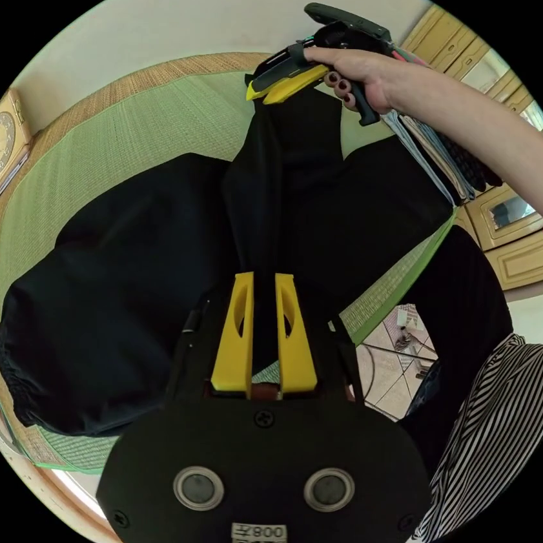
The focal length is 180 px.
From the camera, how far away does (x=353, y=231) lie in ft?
0.905

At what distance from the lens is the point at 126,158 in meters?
0.246

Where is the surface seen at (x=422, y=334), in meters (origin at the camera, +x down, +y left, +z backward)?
(0.465, -1.184, -1.075)

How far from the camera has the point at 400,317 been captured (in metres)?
1.039

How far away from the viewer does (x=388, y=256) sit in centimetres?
28.8

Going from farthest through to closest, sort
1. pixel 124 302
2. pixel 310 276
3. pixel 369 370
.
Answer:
pixel 369 370 > pixel 310 276 > pixel 124 302

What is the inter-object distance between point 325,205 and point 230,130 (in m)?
0.254

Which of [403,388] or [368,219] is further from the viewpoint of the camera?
[403,388]

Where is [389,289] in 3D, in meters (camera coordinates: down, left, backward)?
(0.028, -0.202, -0.275)

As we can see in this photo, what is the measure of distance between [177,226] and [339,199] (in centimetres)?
25.3

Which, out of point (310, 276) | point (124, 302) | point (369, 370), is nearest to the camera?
point (124, 302)

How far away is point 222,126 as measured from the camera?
305mm

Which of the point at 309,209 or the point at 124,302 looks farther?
the point at 309,209

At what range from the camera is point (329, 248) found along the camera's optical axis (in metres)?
0.256

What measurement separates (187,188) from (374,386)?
1.368m

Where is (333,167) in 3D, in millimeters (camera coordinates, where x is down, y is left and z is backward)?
(-193, -115, -297)

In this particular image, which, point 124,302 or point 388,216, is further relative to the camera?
point 388,216

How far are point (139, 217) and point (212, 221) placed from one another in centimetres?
9.4

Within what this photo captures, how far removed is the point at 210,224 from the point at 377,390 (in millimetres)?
1371

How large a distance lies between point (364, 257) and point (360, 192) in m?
0.134

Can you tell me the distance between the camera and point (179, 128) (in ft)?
0.931

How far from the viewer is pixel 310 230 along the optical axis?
256 millimetres

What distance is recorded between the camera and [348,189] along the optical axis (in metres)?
0.301
